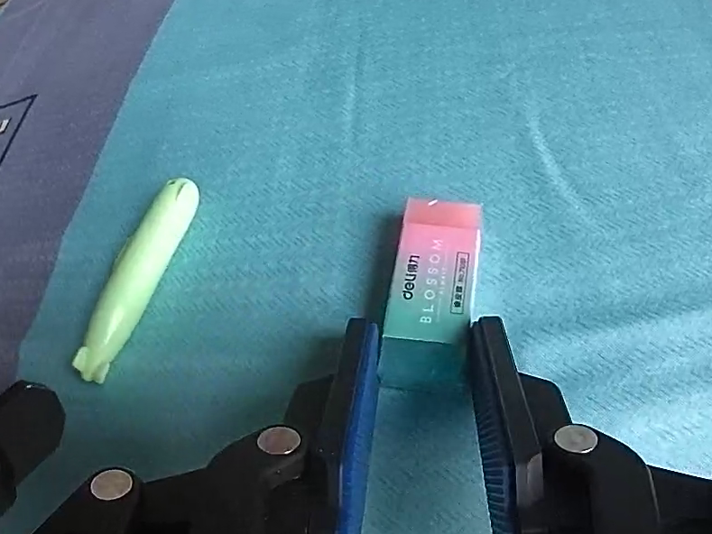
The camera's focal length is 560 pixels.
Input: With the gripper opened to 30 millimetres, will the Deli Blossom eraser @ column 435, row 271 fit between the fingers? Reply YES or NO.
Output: YES.
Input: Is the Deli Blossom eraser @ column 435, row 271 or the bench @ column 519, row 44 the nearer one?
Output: The Deli Blossom eraser.
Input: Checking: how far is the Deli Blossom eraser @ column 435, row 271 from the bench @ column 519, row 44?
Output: Approximately 101 millimetres.
